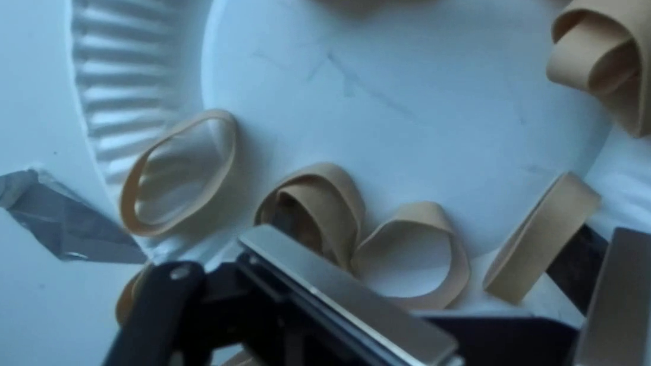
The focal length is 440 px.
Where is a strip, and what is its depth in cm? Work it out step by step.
Pixel: (568, 203)
Edges: (493, 295), (584, 183)
Size in pixels = √((584 − 493)² + (295 − 183)²) = 144 px
Real size ≈ 4.9 cm
Distance from the camera = focal length × real size / size in pixels = 440 × 4.9 / 144 = 15.0 cm
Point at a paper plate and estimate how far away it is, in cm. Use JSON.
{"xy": [386, 82], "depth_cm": 15.1}
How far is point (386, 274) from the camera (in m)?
0.179
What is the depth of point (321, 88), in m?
0.155
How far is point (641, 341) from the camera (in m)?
0.078
